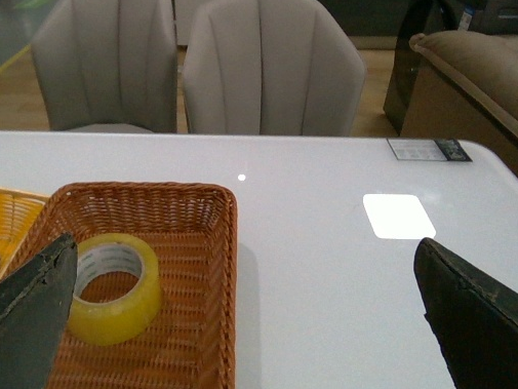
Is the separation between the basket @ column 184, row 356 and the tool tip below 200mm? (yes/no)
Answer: no
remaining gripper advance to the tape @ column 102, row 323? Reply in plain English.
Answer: Ignoring sideways offset, the tape @ column 102, row 323 is ahead of the fingertips along the gripper's axis by 18.6cm.
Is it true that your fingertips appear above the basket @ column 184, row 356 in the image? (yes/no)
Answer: Yes.
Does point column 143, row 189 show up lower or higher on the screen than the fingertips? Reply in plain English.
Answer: Point column 143, row 189 is higher in the image.
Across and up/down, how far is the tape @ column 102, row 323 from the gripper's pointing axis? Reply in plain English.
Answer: In the gripper's frame, pointing the fingers straight at the tape @ column 102, row 323 calls for a shift of 11.7cm to the left and 27.1cm down.
